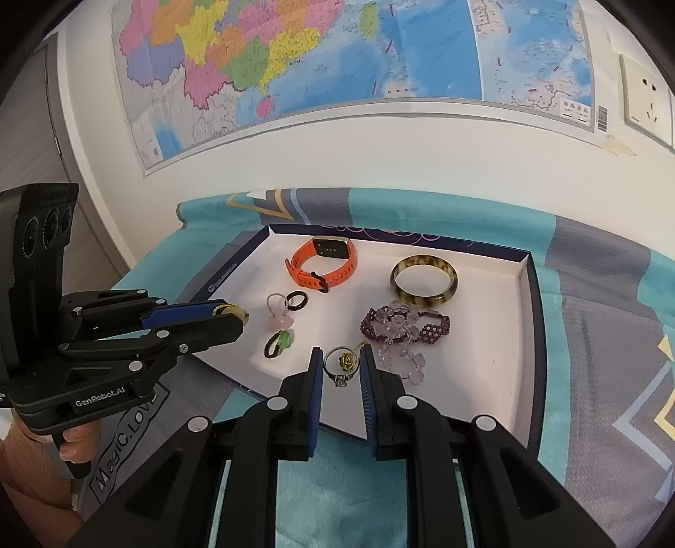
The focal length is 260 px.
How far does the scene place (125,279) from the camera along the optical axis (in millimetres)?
365

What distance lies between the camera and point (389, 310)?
20.1 centimetres

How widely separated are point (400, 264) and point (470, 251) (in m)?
0.069

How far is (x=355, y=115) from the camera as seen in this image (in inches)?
9.86

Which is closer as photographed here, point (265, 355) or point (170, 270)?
point (265, 355)

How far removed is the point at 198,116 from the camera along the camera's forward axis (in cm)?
33.1

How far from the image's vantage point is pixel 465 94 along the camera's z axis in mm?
182

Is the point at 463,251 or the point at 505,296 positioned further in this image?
the point at 463,251

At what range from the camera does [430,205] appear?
269 mm

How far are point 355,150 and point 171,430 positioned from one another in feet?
1.153

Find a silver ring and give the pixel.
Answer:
[338, 369]

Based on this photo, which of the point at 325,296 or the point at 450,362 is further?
the point at 325,296

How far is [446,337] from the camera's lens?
0.598 feet

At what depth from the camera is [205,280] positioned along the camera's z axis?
0.990 feet

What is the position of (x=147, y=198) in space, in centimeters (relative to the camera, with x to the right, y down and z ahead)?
(-58.6, -28.2, 59.3)

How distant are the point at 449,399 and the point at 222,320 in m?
0.149

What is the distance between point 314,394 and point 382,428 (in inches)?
1.08

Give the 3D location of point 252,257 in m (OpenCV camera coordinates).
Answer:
(-0.103, -0.040, 0.293)

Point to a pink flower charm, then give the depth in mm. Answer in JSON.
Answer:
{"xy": [281, 318], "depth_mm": 226}
